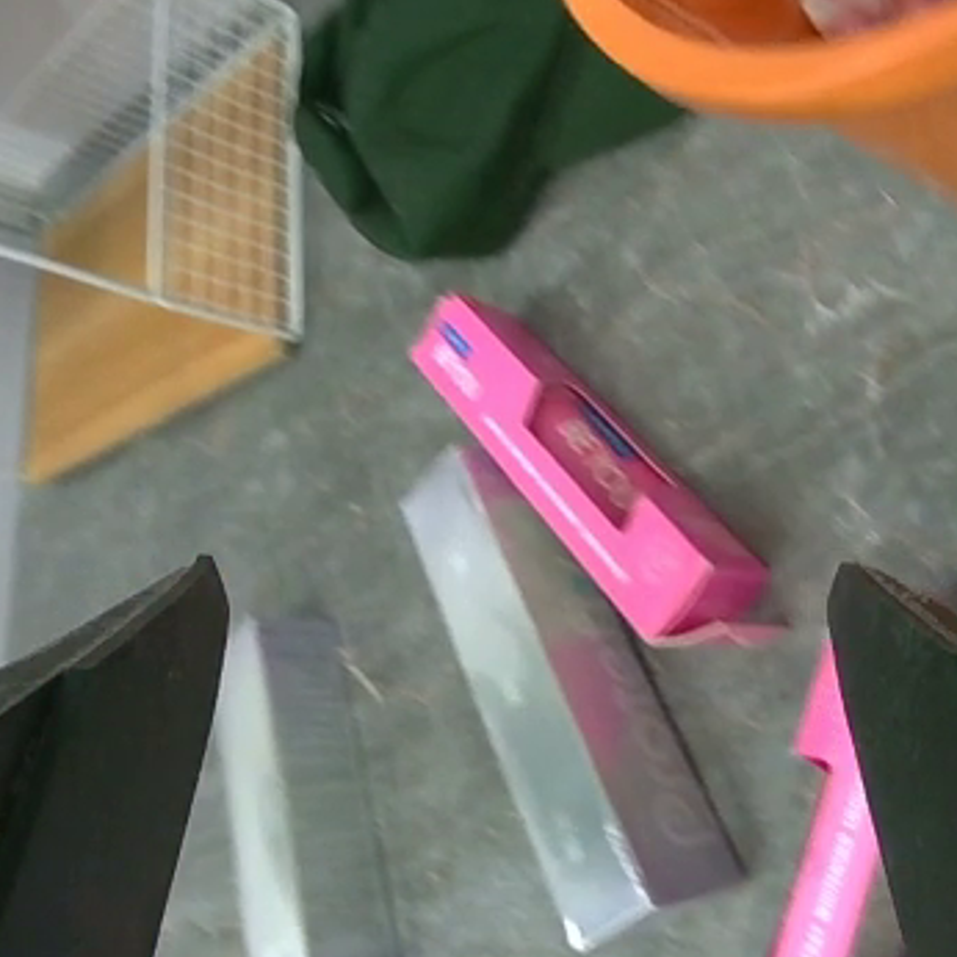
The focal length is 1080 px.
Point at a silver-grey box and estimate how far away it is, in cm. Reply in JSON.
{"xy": [629, 833], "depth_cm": 31.5}
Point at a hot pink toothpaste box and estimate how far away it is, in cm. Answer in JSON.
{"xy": [659, 551], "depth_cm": 33.2}
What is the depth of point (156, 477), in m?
0.628
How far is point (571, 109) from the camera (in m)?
0.405
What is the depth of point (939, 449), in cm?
31.6
